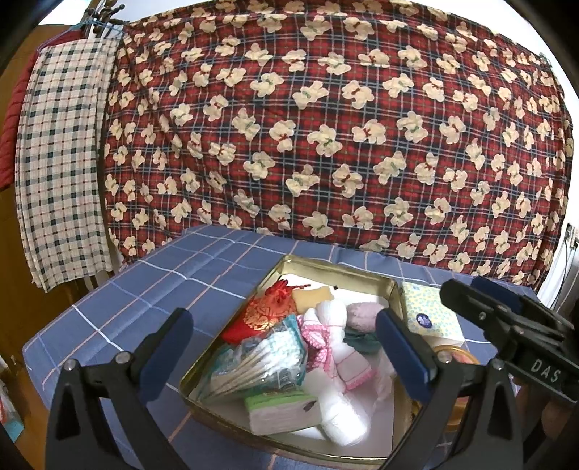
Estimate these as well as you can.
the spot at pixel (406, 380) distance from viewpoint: 6.5 cm
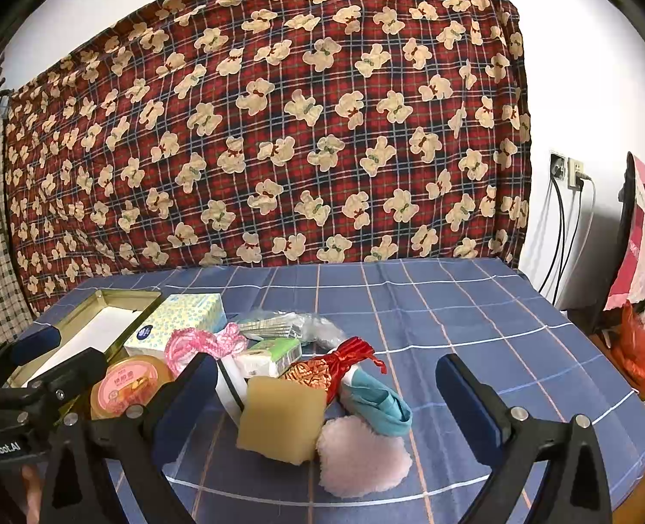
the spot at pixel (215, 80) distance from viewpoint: 40.6 cm
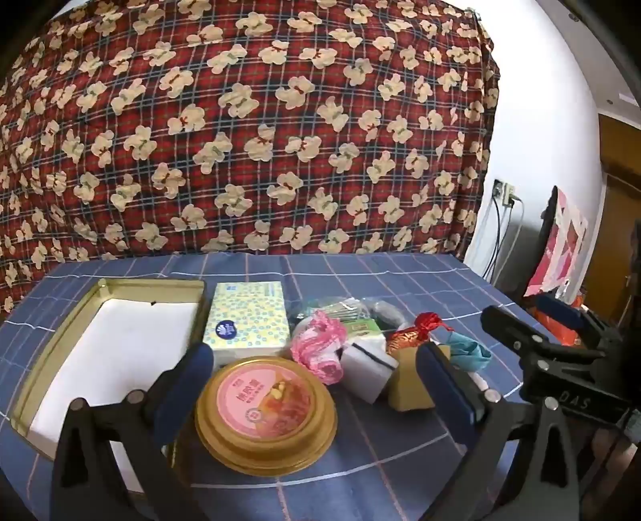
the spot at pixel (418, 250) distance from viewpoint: 68.1 cm
